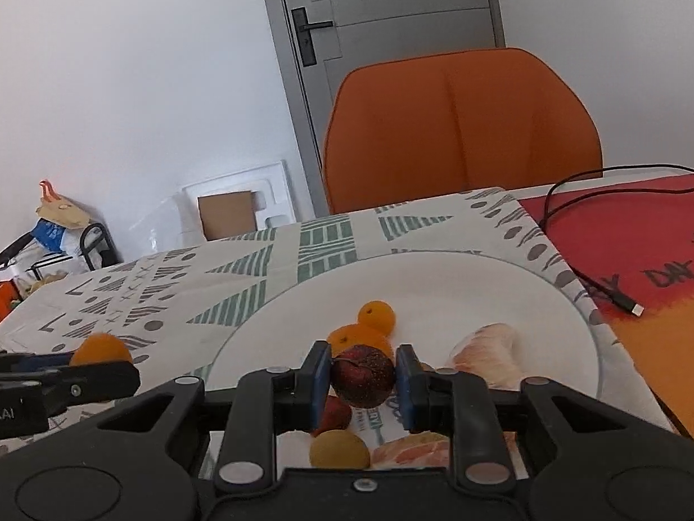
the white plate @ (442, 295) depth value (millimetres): 270
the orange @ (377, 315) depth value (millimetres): 260
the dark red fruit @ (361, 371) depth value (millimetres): 122
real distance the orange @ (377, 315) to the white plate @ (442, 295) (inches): 1.8
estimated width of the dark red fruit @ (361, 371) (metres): 0.020
